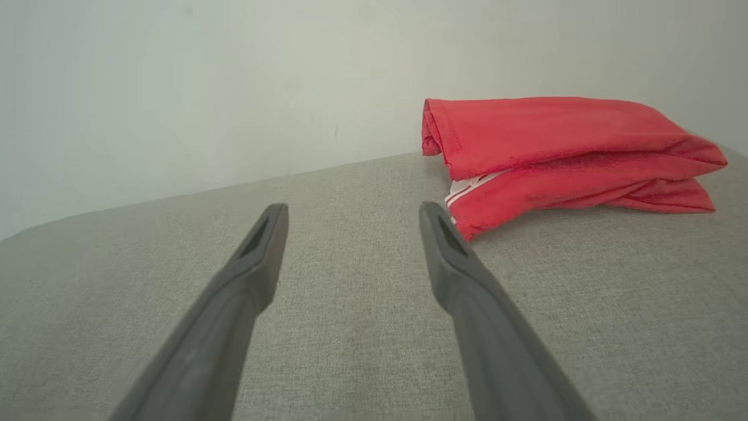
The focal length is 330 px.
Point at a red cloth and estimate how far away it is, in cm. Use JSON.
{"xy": [591, 152], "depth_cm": 24.8}
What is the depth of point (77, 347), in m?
0.240
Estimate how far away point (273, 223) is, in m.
0.097
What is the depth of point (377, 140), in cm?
58.0
